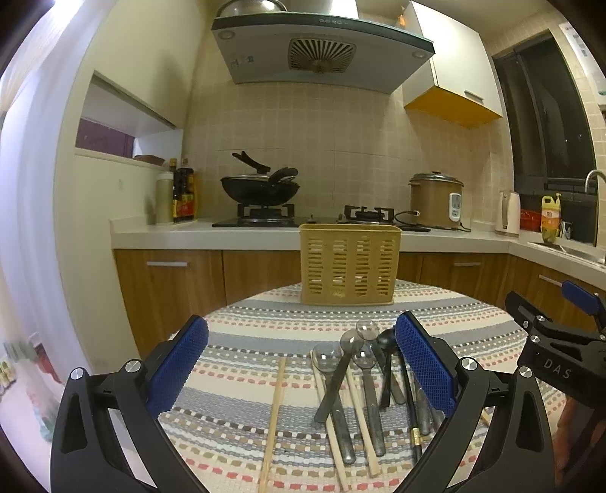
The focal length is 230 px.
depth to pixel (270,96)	105 cm
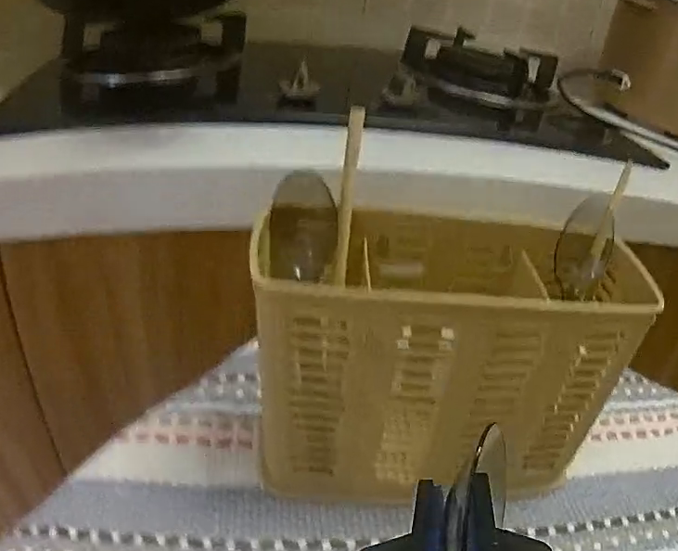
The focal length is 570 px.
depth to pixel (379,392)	25 cm
